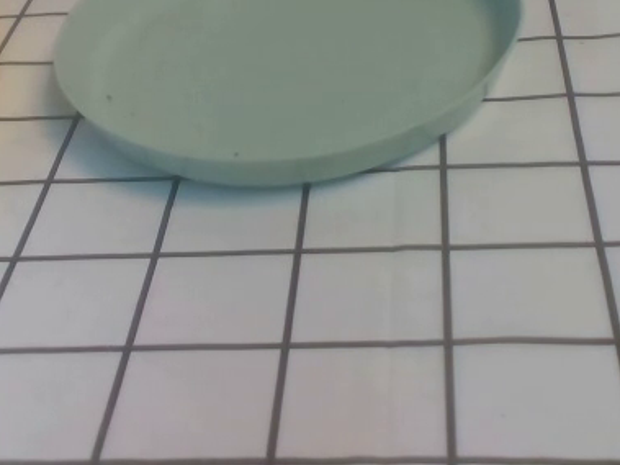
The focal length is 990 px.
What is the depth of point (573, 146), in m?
0.359
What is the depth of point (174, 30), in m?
0.433
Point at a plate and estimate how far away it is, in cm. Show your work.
Pixel: (288, 46)
Endpoints: (58, 76), (519, 18)
Apparent size = √((519 - 58)² + (76 - 18)²) = 465 px
Real size ≈ 18.4 cm
Distance = focal length · real size / apparent size = 990 · 18.4 / 465 = 39.2 cm
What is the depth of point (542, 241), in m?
0.323
